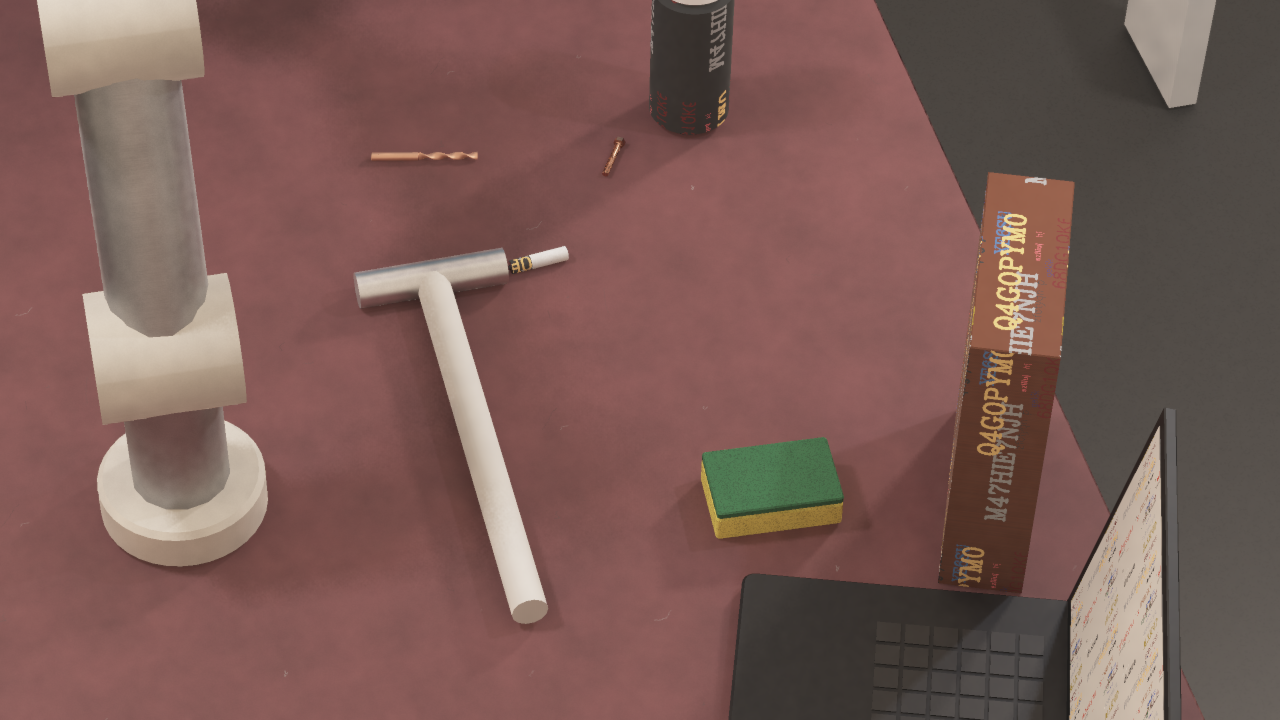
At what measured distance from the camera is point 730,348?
237.0 cm

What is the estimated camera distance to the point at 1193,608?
3.41 m

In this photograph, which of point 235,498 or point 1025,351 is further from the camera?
point 235,498

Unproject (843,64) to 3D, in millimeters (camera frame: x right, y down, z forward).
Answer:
(160, -232, 2578)

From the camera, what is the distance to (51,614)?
7.200ft

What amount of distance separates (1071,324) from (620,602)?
5.146ft

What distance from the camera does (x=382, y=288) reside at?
7.789 ft

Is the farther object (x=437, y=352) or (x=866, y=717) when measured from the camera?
(x=437, y=352)

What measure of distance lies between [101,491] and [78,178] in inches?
13.51

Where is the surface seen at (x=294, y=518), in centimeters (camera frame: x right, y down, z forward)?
(-23.7, 10.9, 225.5)

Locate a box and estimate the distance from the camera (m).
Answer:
(1007, 381), 2.070 m

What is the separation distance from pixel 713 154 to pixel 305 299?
34.0 cm

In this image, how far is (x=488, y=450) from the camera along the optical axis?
7.435 ft

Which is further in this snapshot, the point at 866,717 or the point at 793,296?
the point at 793,296

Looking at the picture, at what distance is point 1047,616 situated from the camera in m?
2.19

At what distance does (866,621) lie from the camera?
86.13 inches

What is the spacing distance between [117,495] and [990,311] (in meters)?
0.61

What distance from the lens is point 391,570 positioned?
2.23 meters
